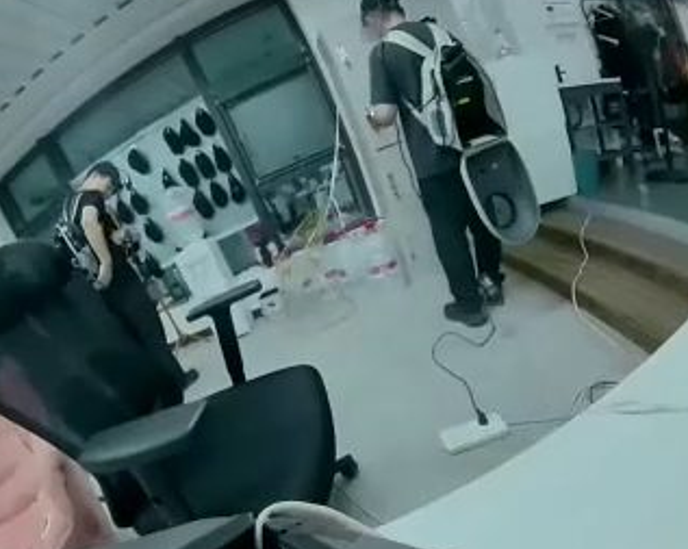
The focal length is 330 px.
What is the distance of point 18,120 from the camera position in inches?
82.54

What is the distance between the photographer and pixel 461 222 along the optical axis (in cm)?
169.8

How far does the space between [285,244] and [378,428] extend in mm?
1994

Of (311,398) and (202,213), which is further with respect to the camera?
(202,213)

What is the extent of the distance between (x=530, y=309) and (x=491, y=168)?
709 mm

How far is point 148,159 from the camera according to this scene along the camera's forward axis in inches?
107.44

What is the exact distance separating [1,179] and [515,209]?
4.567 meters

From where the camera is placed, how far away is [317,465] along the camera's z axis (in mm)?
577

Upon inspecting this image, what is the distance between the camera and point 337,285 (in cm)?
250.8

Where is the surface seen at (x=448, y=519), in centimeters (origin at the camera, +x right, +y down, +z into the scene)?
(6.2, 12.2, 14.2)

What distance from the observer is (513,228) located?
1.605m

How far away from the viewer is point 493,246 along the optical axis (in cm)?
179.3

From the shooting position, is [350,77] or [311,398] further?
[350,77]

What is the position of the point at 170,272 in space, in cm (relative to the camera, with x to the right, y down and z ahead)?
(-167.4, -8.0, 294.8)

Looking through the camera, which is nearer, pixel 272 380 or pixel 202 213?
pixel 272 380

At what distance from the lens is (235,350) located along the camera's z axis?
933mm

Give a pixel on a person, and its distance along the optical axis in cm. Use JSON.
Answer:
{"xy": [402, 74], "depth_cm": 147.9}

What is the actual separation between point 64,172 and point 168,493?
3.652 m
